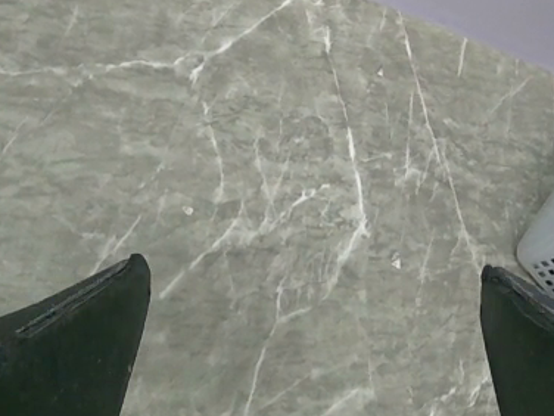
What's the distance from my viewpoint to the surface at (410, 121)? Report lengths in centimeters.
I'd say 54.7 centimeters.
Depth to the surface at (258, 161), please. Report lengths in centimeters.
The camera is 45.8 centimeters from the surface at (258, 161).
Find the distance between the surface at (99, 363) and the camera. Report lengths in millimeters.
Roughly 123 millimeters from the viewpoint.
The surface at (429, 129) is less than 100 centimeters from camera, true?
Yep.
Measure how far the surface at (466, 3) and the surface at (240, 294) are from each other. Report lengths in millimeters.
It comes to 411 millimeters.
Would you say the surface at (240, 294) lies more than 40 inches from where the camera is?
Nope.
